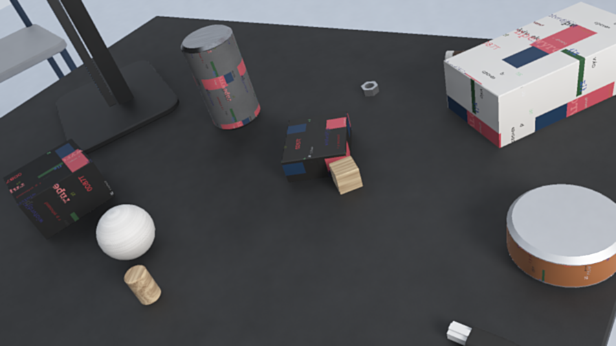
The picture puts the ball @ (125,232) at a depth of 50.6 centimeters.
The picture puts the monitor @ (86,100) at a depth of 84.5 centimeters.
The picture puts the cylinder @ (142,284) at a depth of 47.1 centimeters.
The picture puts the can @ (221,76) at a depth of 63.1 centimeters.
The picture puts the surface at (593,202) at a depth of 40.6 centimeters.
